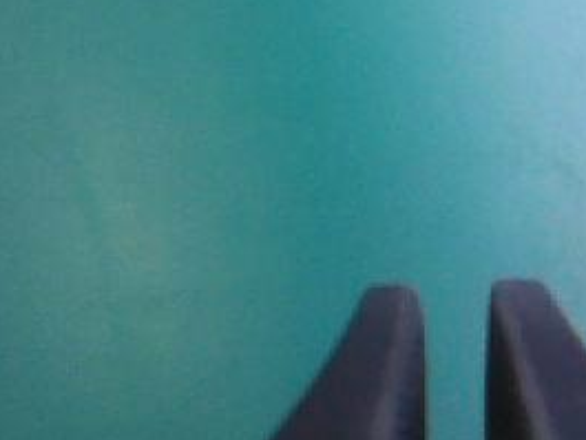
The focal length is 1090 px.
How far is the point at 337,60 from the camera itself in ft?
1.604

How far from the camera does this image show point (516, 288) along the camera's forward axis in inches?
4.41

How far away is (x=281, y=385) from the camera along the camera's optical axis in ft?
1.475

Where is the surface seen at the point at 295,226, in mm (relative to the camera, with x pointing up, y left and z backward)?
(-3, -1, -469)

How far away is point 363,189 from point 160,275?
9.1 cm

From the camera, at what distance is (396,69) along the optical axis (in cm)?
47.9

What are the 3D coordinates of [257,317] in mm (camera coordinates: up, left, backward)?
(-39, 14, -461)

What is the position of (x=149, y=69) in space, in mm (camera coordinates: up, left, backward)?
(69, 65, -510)

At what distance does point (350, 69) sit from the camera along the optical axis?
48.6 cm

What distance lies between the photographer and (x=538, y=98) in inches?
18.15

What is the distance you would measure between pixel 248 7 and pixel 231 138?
0.066 metres

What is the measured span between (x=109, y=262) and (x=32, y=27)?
0.128 meters

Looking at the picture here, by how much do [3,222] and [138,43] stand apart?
9.8cm

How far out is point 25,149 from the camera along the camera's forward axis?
516mm

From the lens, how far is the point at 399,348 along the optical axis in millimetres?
101

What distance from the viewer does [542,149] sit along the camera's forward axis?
455 millimetres

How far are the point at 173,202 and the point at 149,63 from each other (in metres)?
0.071

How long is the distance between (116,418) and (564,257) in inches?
7.48
